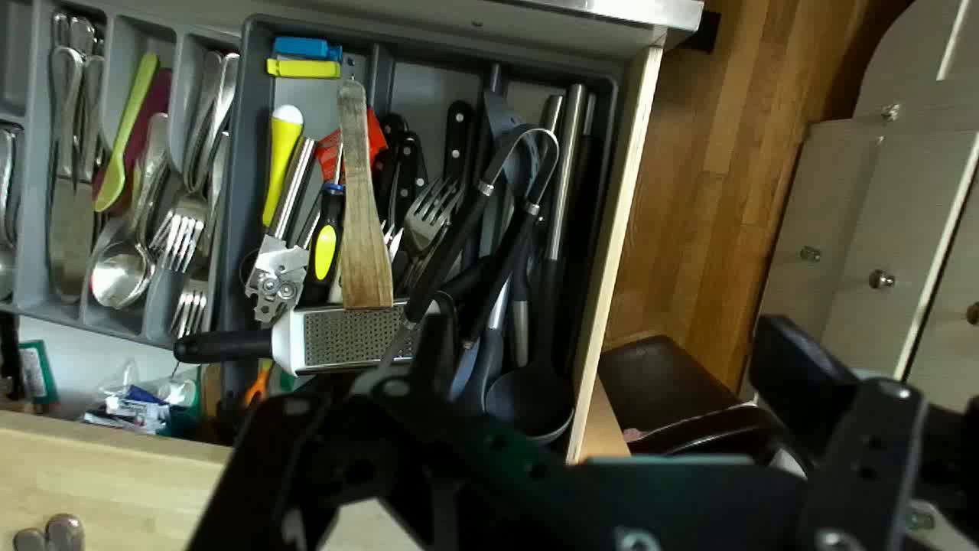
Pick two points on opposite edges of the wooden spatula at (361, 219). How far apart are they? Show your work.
Physical size ≈ 20.6 cm
Edge pixels: (349, 81), (369, 308)
Apparent size = √((369 - 349)² + (308 - 81)²) = 228 px
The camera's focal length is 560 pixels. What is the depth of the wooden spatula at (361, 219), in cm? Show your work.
Depth = focal length · physical size / apparent size = 560 · 20.6 / 228 = 50.6 cm
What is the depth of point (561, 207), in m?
0.500
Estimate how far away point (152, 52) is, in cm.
53.7
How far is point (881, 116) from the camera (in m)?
0.973
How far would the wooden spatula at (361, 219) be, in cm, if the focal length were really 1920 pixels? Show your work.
Depth = focal length · physical size / apparent size = 1920 · 20.6 / 228 = 173.5 cm
